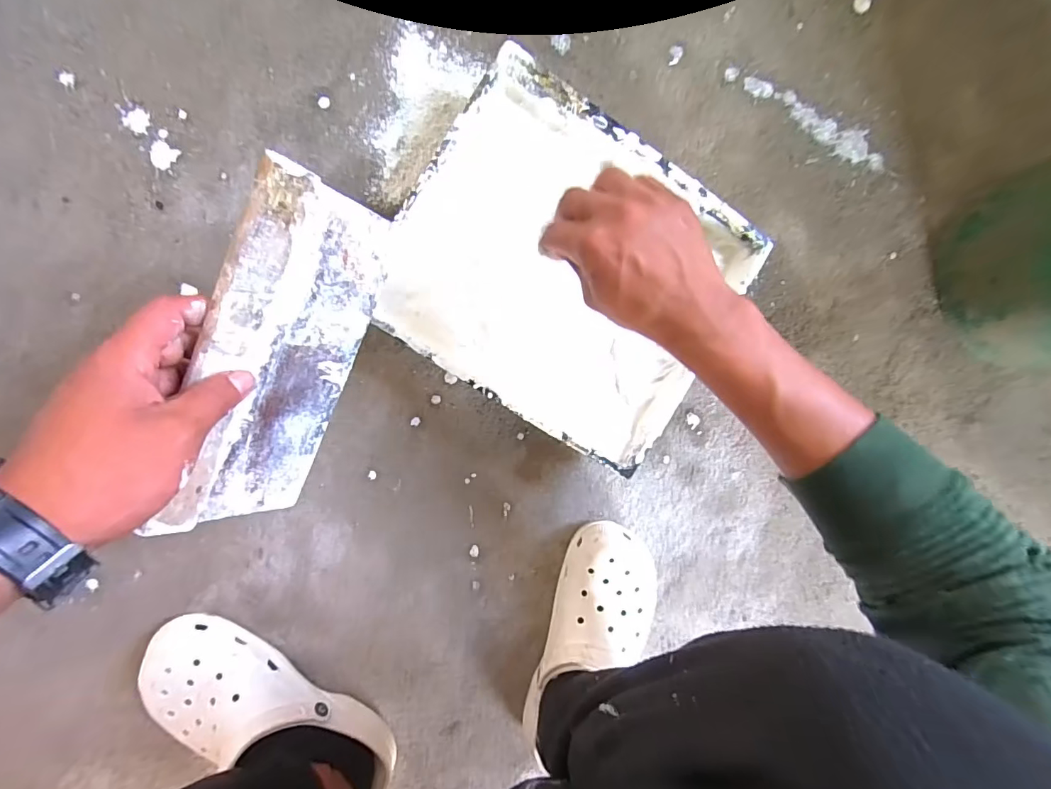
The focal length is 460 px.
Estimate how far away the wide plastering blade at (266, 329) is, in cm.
32.1
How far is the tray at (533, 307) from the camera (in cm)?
47.6
